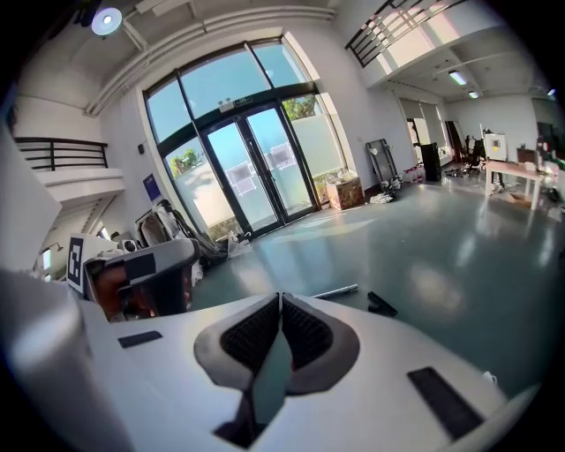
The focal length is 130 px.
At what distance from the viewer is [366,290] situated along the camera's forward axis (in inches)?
34.25

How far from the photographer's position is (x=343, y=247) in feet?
4.79

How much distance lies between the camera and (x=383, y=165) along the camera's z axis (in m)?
2.38

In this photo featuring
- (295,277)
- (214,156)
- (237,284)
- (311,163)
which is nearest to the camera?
(295,277)

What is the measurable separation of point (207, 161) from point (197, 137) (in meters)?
0.54

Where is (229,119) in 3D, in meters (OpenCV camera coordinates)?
(-0.976, -2.063, 2.036)

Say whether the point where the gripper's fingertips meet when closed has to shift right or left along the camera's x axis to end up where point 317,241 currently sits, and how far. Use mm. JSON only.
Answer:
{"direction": "right", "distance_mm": 504}

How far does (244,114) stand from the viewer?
2.05 metres

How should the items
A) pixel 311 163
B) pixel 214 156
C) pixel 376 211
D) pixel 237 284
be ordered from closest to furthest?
pixel 237 284 → pixel 376 211 → pixel 214 156 → pixel 311 163

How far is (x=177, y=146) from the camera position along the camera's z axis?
6.515 feet

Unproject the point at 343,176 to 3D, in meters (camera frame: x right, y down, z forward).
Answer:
(1.263, -1.052, 2.463)

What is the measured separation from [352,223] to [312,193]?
1165mm

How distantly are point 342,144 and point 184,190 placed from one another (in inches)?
134.09

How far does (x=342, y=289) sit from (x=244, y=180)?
2.38m

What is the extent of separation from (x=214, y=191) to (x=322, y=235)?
2163mm

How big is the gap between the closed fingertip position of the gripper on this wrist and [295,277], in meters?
1.33

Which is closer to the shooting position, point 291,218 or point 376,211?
point 376,211

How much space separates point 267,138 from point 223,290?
268.5 cm

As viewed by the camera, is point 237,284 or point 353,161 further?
point 353,161

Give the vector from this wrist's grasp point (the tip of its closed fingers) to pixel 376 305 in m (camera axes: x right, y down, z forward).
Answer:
(0.650, 0.474, 0.610)

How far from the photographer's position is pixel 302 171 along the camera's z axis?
257.7 cm

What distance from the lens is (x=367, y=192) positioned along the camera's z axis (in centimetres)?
261.2

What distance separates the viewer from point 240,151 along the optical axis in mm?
2277

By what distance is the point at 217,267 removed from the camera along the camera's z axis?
2.26 meters

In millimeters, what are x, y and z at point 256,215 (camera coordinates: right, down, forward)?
(-516, -252, 2728)

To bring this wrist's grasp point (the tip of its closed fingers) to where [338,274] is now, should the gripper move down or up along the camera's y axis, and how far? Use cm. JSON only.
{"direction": "down", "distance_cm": 37.9}

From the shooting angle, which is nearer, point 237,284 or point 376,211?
point 237,284
